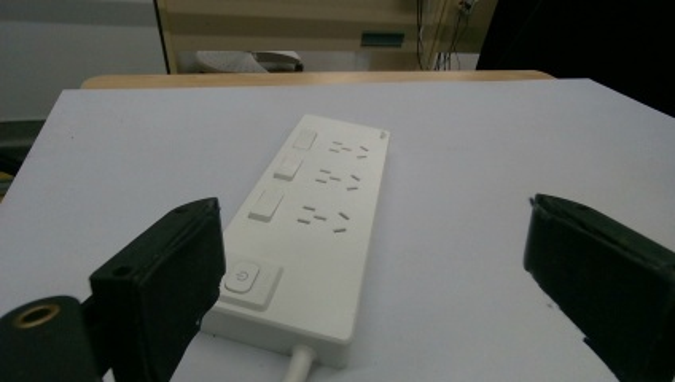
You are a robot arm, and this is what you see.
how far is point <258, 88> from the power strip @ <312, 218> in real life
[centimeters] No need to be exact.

roughly 26 centimeters

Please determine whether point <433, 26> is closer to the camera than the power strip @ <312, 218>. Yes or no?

No

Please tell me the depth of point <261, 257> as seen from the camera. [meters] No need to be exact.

I'd estimate 0.19 meters.

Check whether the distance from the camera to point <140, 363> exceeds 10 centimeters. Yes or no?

No

